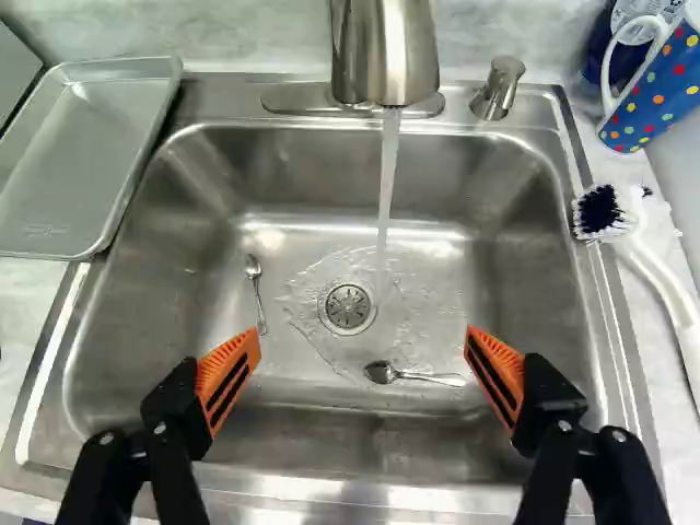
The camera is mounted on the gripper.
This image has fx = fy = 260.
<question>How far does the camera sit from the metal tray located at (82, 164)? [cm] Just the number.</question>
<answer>31.8</answer>
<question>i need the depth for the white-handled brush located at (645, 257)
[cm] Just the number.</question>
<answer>25.7</answer>
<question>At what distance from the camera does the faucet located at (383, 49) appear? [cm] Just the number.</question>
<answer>13.0</answer>
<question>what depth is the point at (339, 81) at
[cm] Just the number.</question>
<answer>31.3</answer>
